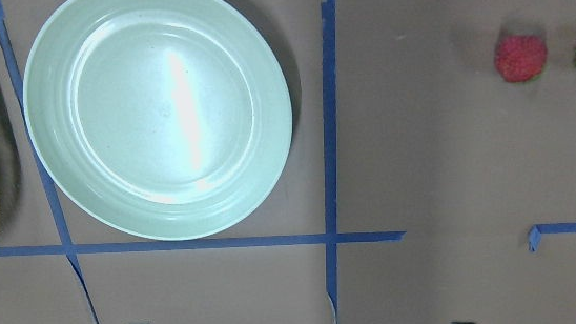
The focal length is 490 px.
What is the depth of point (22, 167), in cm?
41.2
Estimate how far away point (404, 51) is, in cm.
34.9
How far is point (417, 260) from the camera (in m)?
0.431
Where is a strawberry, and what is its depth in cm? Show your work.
Pixel: (520, 56)
Opposite edges: (520, 35), (520, 81)
Apparent size = 81 - 35 = 46 px
True size ≈ 3.0 cm
Depth = focal length × true size / apparent size = 490 × 3.0 / 46 = 32.0 cm
